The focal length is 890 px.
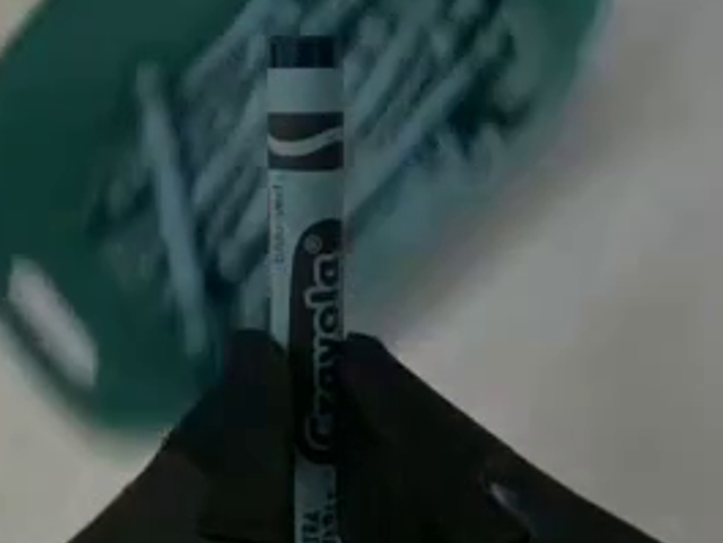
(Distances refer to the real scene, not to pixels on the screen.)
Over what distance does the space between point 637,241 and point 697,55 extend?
0.155 feet

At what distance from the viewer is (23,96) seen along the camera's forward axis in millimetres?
221

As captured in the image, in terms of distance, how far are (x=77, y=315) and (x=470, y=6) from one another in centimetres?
12.7

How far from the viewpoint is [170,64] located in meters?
0.242

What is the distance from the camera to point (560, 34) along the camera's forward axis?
0.720 feet

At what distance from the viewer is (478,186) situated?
230mm

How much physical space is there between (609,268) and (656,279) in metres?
0.010

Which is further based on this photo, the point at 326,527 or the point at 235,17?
the point at 235,17

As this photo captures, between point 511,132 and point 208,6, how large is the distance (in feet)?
0.294

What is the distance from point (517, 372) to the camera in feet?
0.739

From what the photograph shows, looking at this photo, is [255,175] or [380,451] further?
[255,175]

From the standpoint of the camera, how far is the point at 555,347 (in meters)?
0.224

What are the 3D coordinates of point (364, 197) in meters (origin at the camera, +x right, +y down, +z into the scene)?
(0.000, -0.019, 0.227)

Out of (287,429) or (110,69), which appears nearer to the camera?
(287,429)

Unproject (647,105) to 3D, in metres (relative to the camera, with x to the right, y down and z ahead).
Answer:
(0.068, -0.041, 0.225)

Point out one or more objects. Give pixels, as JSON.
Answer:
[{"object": "teal basket", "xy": [252, 140]}, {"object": "teal-grey crayon", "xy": [301, 197]}]

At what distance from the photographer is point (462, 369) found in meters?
0.229

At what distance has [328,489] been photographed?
96mm
